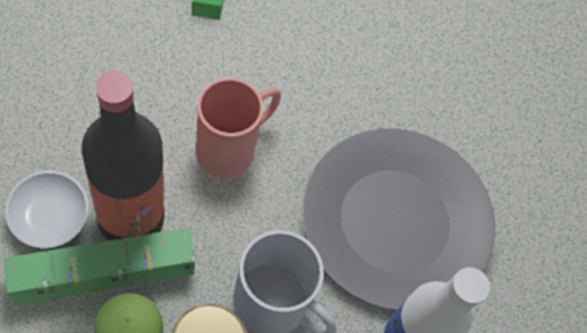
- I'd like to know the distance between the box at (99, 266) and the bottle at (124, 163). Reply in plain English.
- The distance of the box at (99, 266) from the bottle at (124, 163) is about 17.1 cm.
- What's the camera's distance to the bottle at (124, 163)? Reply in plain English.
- The depth of the bottle at (124, 163) is 75.7 cm.
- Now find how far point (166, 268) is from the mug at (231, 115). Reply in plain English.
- Straight-line distance, the mug at (231, 115) to point (166, 268): 20.0 cm.
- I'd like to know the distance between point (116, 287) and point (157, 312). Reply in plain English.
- Point (116, 287) and point (157, 312) sit about 7.6 cm from each other.
